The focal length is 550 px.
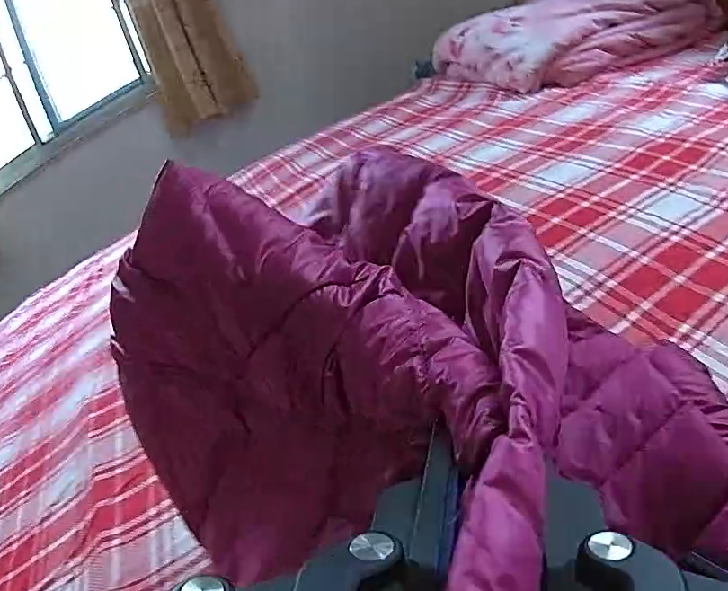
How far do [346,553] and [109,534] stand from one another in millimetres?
410

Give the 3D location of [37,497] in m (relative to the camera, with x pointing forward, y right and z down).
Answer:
(0.488, -0.359, 0.206)

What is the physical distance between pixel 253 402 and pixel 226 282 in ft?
0.127

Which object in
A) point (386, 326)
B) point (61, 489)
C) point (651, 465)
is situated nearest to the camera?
point (386, 326)

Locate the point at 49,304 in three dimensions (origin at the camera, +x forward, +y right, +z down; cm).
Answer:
(113.0, -73.2, 1.9)

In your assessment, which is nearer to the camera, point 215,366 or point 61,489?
point 215,366

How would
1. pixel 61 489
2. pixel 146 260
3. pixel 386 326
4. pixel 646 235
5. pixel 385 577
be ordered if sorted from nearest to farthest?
pixel 385 577 → pixel 386 326 → pixel 146 260 → pixel 646 235 → pixel 61 489

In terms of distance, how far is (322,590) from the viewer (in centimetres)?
7.0

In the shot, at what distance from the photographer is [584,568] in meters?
0.071

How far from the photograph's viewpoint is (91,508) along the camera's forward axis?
43.1cm

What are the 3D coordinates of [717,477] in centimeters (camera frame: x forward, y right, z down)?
(18.8, 14.4, 7.8)

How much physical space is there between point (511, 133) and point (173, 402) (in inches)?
27.97

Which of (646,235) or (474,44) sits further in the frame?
(474,44)

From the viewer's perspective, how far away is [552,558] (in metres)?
0.076

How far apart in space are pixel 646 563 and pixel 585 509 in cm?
1.9

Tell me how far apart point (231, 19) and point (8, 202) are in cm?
113.9

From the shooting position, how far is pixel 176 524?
37.5 centimetres

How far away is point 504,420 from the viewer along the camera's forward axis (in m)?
0.102

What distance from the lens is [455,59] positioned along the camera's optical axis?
1.135 meters

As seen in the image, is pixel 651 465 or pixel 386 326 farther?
pixel 651 465

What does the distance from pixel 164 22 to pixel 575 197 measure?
5.802 feet

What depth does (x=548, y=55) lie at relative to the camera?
2.884 ft

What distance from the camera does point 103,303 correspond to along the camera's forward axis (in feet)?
2.991
